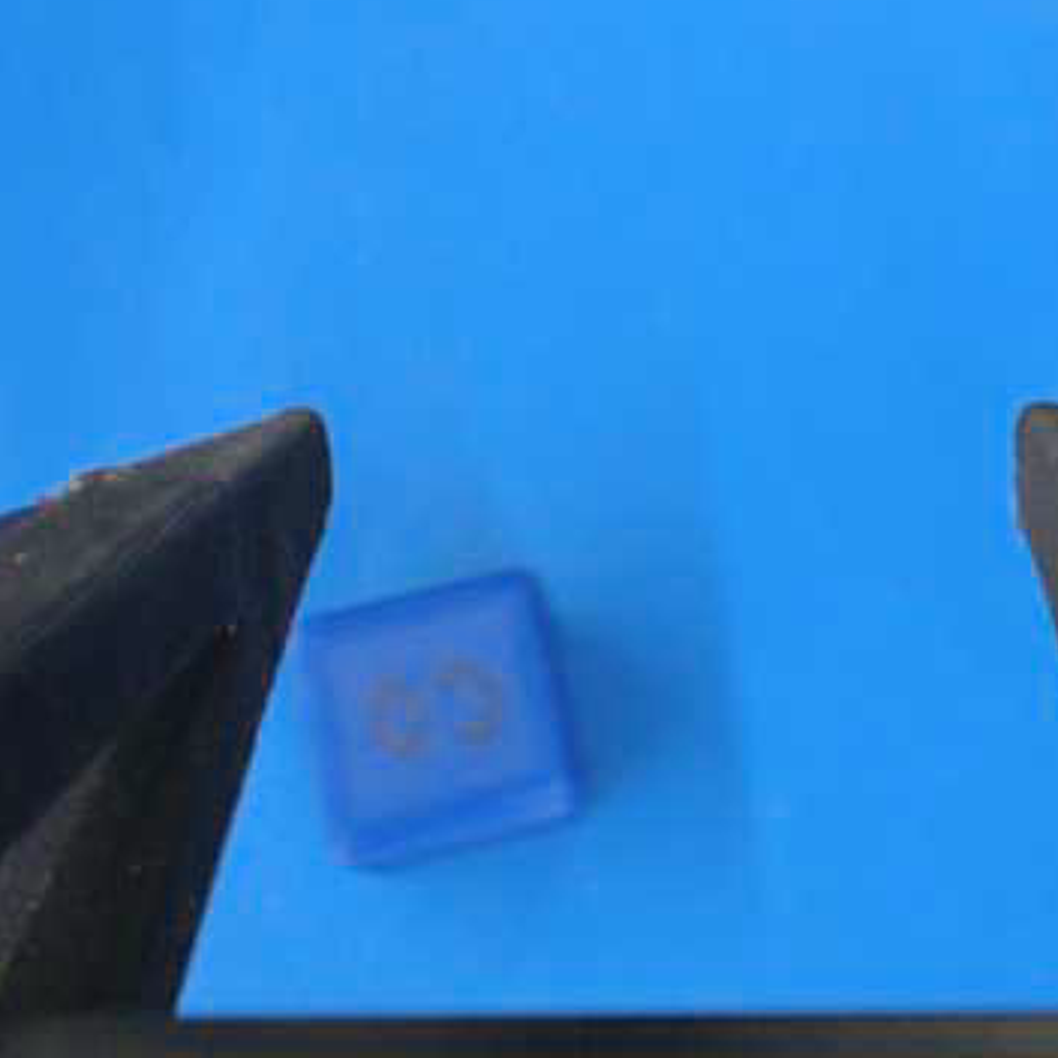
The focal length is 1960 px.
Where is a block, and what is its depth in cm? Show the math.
Pixel: (443, 710)
Opposite edges: (411, 594), (469, 845)
Size in the image = √((469 - 411)² + (845 - 594)²) = 258 px
Actual size ≈ 4.0 cm
Distance from the camera = focal length × actual size / size in the image = 1960 × 4.0 / 258 = 30.4 cm
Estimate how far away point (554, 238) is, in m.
0.367
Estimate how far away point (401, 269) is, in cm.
36.3
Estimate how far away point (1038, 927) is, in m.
0.339
